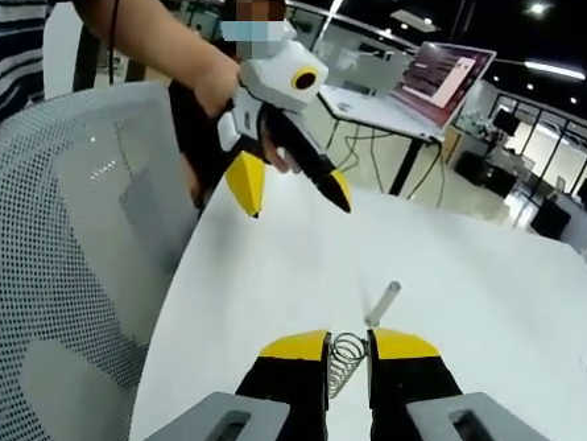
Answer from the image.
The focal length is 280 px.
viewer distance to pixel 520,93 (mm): 3882
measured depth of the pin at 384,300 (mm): 248
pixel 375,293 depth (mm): 310
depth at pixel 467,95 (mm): 471
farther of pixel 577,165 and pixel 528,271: pixel 577,165
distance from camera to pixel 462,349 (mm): 250
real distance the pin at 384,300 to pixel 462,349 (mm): 124
